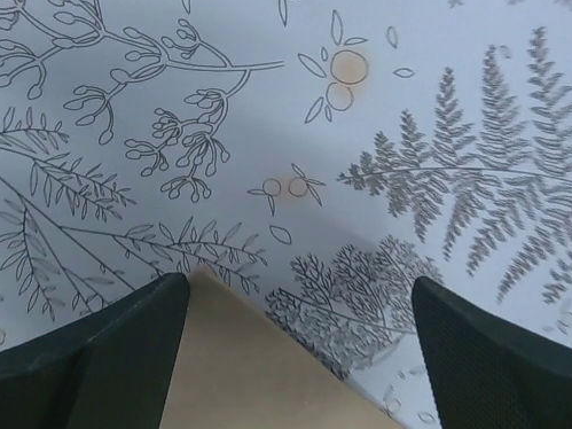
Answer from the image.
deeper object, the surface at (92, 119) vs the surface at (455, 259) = surface at (455, 259)
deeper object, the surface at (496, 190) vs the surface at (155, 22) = surface at (496, 190)
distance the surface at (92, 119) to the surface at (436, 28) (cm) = 11.7
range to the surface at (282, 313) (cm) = 16.2
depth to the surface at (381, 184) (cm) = 16.0
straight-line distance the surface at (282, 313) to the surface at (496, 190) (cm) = 9.2
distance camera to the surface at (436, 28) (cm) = 15.3
